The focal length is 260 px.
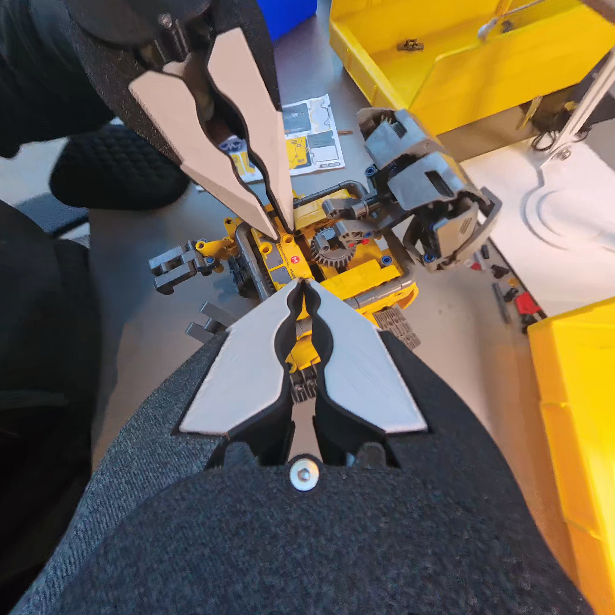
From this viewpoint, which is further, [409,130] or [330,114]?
[330,114]

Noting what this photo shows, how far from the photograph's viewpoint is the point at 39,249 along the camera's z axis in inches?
9.69

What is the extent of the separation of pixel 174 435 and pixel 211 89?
0.553 ft

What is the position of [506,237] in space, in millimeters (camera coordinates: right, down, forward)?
(214, -75, 278)

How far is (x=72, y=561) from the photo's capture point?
0.044 m

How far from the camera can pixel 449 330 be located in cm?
25.3

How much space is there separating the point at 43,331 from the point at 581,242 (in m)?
0.512

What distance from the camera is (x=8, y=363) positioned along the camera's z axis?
0.186 metres

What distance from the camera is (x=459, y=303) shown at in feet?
0.856

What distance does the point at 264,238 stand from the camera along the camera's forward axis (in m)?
0.168

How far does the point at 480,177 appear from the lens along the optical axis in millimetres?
305

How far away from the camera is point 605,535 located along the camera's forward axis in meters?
0.155

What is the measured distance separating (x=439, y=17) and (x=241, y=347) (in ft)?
1.882

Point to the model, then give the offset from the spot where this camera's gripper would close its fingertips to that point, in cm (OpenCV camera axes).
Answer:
(359, 282), offset (3.1, 0.0, 0.0)

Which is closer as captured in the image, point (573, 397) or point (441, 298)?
point (573, 397)

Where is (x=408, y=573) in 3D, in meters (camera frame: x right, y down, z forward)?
(0.016, 0.041, 0.040)

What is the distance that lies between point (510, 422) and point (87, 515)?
0.285 meters

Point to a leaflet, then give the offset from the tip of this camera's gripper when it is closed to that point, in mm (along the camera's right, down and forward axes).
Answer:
(313,133), offset (8, -221, 196)

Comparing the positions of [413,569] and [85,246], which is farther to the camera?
[85,246]
